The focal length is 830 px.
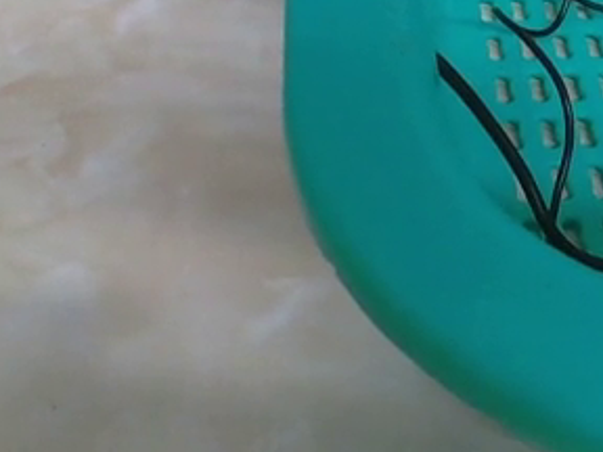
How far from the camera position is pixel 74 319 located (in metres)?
0.179

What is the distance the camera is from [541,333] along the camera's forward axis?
8.0 centimetres

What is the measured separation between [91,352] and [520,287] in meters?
0.115

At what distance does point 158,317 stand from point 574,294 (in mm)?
113

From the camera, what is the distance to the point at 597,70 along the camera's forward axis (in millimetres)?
209

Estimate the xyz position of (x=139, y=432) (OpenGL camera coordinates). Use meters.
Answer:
(-0.031, -0.040, -0.165)

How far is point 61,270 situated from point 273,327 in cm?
5.0

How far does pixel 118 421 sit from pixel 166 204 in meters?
0.052

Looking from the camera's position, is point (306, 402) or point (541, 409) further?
point (306, 402)

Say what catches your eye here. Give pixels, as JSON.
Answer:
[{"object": "teal basket", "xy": [377, 59]}]

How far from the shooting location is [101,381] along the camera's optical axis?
0.561ft

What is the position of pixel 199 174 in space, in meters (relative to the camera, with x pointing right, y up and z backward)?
(-0.024, 0.013, -0.200)

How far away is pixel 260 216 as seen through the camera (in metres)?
0.192

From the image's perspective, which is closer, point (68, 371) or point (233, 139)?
point (68, 371)

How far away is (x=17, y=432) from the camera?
0.544ft

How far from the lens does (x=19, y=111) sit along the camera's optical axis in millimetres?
214

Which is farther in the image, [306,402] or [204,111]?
[204,111]

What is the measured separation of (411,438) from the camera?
16.2cm
